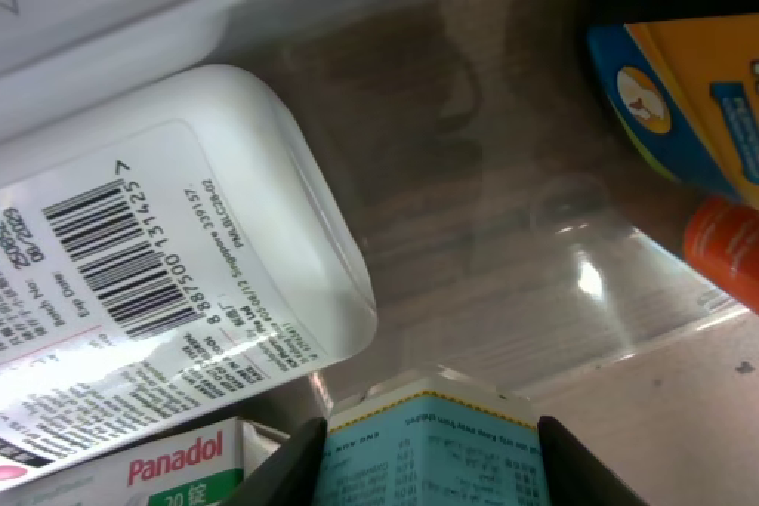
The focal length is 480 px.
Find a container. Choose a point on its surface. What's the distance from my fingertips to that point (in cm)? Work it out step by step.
Where the fingertips would meet: at (433, 437), depth: about 9.5 cm
Container: at (167, 283), depth: about 7.9 cm
Forward = object depth - fingertip depth = 7.9 - 9.5 = -1.6 cm
Right of the fingertips: about -4.4 cm
Down from the fingertips: about -3.1 cm
Distance = sqrt(forward^2 + right^2 + down^2) = sqrt((-1.6)^2 + (-4.4)^2 + (-3.1)^2) = 5.6 cm
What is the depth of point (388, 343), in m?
0.132
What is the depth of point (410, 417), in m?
0.075
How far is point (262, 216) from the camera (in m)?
0.077
